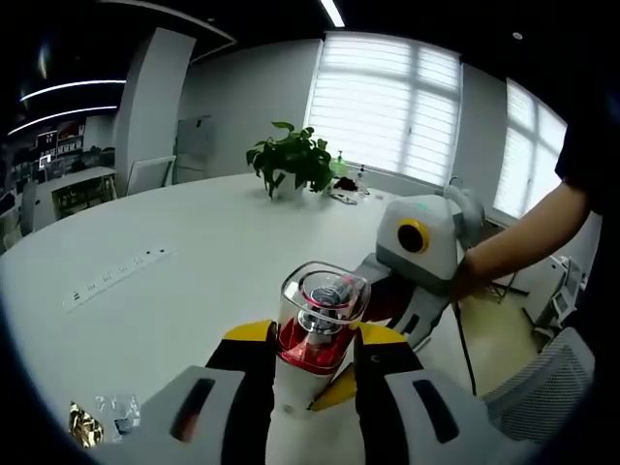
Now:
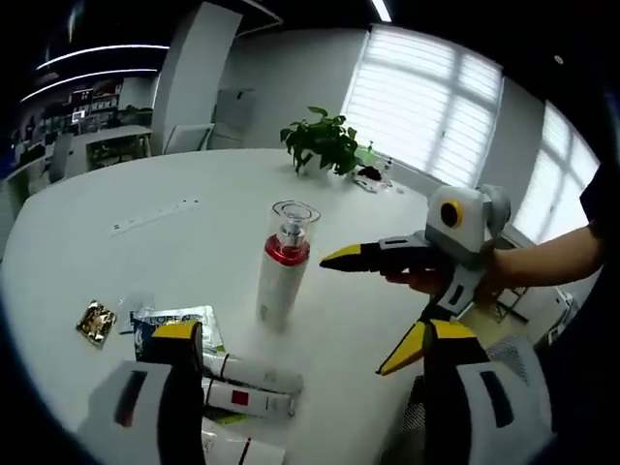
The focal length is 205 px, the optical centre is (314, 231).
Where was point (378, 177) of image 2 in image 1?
[353, 187]
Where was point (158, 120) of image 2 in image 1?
[121, 159]
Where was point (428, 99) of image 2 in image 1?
[390, 98]
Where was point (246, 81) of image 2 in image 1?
[205, 107]
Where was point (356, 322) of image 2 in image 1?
hidden
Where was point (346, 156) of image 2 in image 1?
[321, 170]
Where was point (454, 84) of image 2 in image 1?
[414, 79]
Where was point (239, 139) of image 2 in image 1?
[204, 168]
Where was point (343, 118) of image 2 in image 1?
[311, 130]
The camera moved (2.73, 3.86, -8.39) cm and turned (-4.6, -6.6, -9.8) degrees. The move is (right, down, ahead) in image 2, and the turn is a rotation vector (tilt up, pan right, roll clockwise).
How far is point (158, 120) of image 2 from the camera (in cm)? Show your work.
Match in image 1: (121, 159)
Lens distortion: too large to triangulate
Estimated depth ~ 181.6 cm
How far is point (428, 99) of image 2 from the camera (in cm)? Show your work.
Match in image 1: (390, 98)
Lens distortion: too large to triangulate
Estimated depth ~ 169.4 cm
